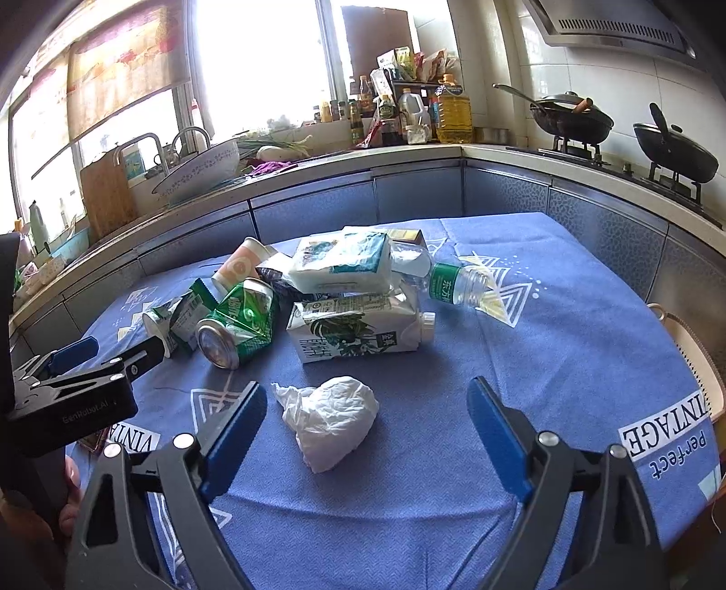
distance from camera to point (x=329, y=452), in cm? 17.9
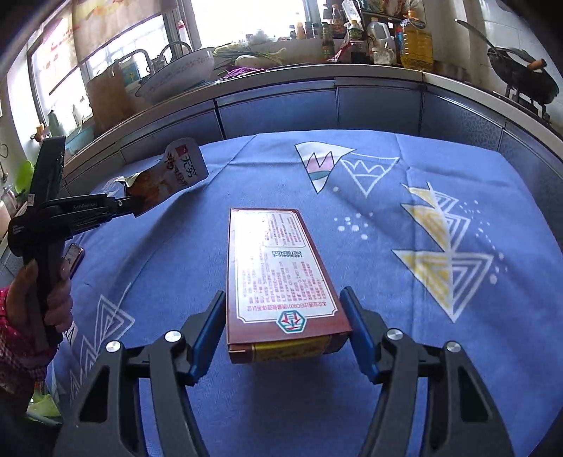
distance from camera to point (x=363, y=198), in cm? 20.0
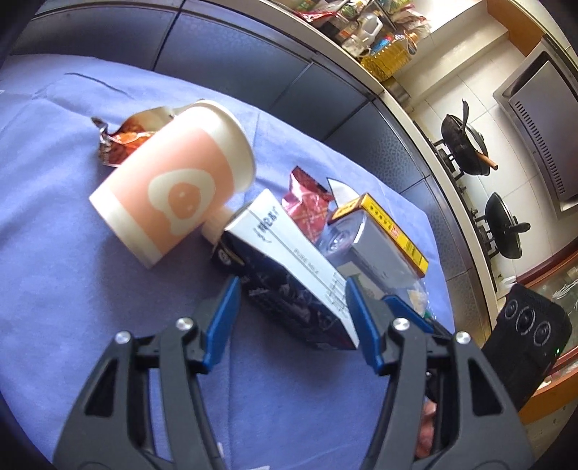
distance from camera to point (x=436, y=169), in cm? 63.0
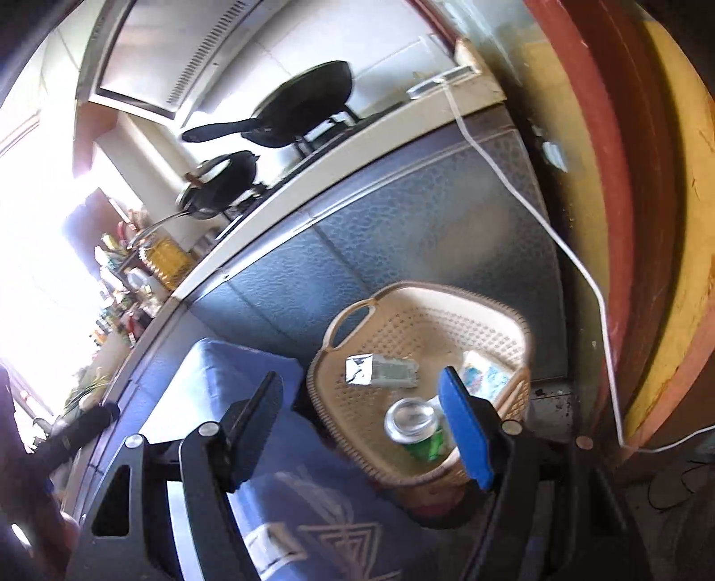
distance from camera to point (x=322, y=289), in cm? 59.3
